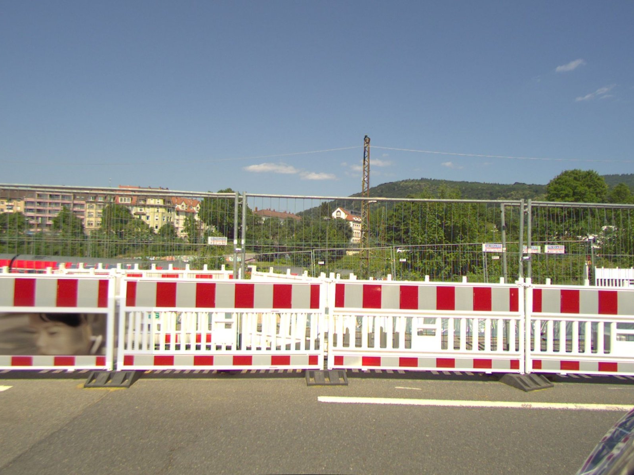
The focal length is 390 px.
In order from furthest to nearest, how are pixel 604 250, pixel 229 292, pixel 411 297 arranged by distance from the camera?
pixel 229 292 > pixel 604 250 > pixel 411 297

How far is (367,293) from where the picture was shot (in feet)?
59.7

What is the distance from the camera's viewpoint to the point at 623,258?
18.8 m

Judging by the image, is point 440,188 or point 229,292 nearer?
point 440,188

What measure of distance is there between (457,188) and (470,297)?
31.7 feet

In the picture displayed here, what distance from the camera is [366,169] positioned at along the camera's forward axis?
103 feet

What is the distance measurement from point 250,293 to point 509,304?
1307cm

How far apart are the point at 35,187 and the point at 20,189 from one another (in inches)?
10.6

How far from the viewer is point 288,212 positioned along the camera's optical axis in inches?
187

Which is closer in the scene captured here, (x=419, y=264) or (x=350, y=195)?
(x=350, y=195)

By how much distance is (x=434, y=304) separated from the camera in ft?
46.9

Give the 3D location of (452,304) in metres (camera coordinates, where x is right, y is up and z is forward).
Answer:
(4.84, -2.29, 14.17)

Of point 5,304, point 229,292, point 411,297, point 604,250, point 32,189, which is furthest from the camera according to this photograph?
point 229,292

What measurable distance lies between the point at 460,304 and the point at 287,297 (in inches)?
298

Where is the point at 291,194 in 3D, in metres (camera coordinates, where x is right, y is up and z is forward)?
(-0.30, 0.50, 4.70)

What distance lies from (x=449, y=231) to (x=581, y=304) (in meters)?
8.50

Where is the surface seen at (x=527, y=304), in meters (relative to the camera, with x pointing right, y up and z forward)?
(7.06, -2.17, 13.36)

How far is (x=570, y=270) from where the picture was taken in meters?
18.0

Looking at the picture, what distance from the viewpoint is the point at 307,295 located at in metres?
18.7

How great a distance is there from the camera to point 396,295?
15560 mm

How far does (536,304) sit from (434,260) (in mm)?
6822

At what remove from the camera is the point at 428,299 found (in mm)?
14481

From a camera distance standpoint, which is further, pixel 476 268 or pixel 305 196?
pixel 476 268
